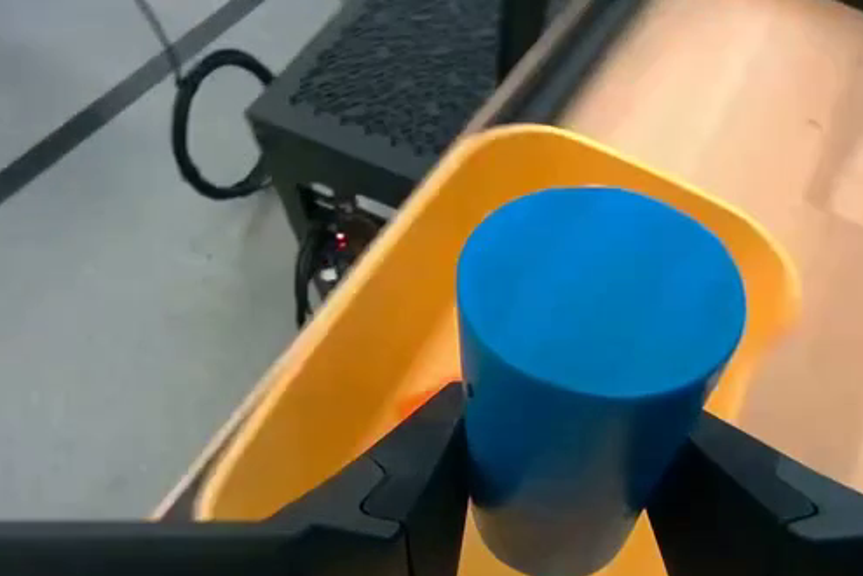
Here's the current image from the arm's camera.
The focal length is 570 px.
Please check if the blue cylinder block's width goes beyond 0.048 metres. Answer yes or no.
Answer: no
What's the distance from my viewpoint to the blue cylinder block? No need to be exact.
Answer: 0.05 metres
